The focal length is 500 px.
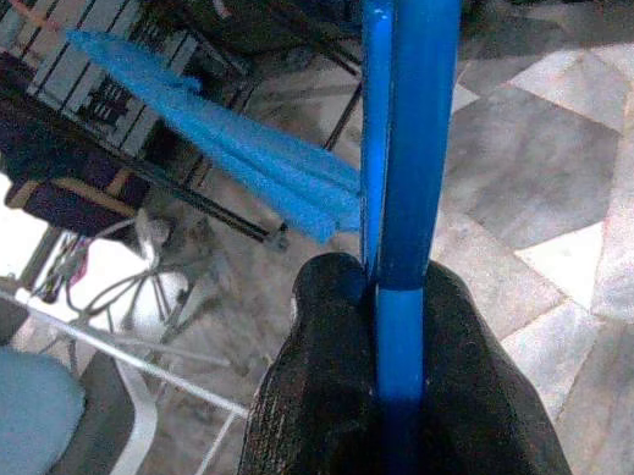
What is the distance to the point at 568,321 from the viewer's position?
0.824m

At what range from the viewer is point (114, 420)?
0.898 metres

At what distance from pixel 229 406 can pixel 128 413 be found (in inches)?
8.65

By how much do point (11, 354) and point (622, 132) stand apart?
122.6 centimetres

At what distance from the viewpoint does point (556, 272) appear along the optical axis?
877 mm

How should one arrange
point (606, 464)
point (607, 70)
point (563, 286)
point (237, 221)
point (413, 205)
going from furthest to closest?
point (237, 221) → point (607, 70) → point (563, 286) → point (606, 464) → point (413, 205)

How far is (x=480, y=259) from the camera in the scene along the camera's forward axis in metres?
0.989

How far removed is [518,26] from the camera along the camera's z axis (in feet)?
3.948

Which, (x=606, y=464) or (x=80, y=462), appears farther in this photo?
(x=80, y=462)

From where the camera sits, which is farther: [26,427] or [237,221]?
[237,221]

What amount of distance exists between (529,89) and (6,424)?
1.257m

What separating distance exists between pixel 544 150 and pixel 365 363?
3.501 feet

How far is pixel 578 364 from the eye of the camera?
0.784 metres

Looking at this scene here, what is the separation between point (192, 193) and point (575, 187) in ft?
3.043

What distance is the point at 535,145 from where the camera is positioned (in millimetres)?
1025

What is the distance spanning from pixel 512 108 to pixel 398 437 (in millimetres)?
1176

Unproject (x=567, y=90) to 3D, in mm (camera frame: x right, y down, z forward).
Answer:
(533, -312, 1038)

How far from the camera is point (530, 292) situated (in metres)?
0.890

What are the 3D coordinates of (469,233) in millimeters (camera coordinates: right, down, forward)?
(322, -7, 1031)

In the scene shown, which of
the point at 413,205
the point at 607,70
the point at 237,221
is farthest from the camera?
the point at 237,221

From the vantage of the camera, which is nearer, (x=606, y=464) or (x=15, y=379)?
(x=606, y=464)

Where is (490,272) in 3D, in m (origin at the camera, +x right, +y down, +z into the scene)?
(0.343, 0.071, 0.962)

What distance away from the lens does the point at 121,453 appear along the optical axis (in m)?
0.836
